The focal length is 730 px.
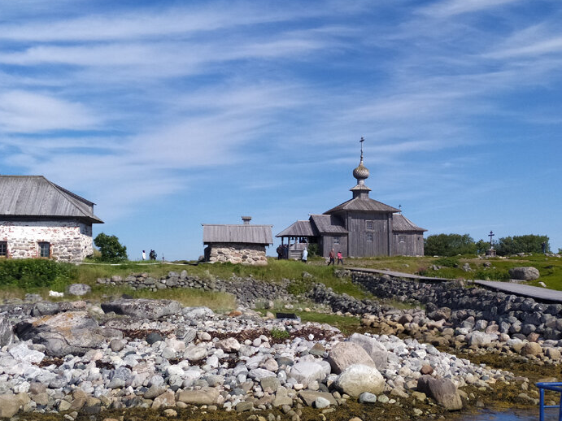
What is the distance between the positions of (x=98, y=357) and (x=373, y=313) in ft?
64.3

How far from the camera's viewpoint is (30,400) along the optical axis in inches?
558

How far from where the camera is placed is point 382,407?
14.8 m

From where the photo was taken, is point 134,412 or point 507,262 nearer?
point 134,412

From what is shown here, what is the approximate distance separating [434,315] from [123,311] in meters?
13.4

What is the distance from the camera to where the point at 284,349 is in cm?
1882

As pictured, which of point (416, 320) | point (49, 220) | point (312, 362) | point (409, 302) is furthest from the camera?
point (49, 220)

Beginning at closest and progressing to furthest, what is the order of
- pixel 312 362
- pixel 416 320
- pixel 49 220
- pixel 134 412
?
pixel 134 412, pixel 312 362, pixel 416 320, pixel 49 220

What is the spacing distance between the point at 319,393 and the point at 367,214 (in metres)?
47.5

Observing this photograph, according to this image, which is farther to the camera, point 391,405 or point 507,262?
point 507,262

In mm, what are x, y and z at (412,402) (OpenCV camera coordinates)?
(2764, 4036, 15242)

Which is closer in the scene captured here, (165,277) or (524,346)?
(524,346)

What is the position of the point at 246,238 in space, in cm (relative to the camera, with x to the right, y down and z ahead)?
(-255, 207, 5331)

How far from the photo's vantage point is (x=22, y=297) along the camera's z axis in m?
36.6

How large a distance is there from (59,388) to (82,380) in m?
0.56

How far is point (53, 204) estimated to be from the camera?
49657 mm

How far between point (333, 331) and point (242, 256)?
29.5 meters

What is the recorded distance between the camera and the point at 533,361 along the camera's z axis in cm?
2144

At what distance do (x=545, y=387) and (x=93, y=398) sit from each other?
9637 mm

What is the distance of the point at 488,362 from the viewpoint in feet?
70.4

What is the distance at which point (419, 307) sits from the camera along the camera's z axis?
3632cm

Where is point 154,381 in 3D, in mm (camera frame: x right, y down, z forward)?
(-2637, 3566, 15232)

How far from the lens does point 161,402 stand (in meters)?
14.3
